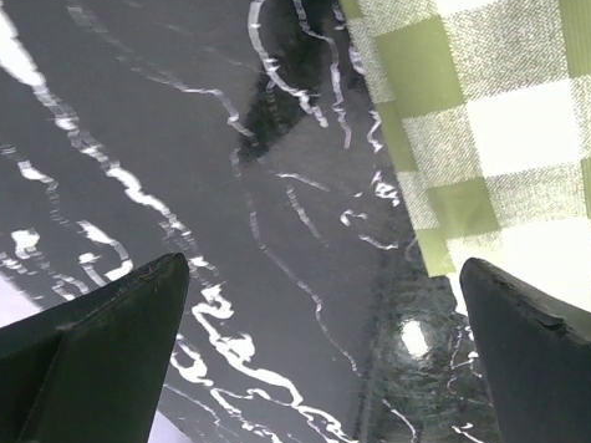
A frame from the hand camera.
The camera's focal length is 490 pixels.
Q: I want the one farther from the camera, the surface at column 543, row 82 or the surface at column 490, row 225. Answer in a sentence.
A: Comparing the surface at column 543, row 82 with the surface at column 490, row 225, the object at greater depth is the surface at column 490, row 225.
Q: The surface at column 41, row 410 is how far from the camera in m? Round it. Answer in a sentence.
A: The estimated depth of the surface at column 41, row 410 from the camera is 0.08 metres.
Q: Which is closer to where the photo was taken from, the surface at column 515, row 230 or the surface at column 345, row 301? Answer in a sentence.
A: Between the surface at column 515, row 230 and the surface at column 345, row 301, the one more in the foreground is the surface at column 515, row 230.
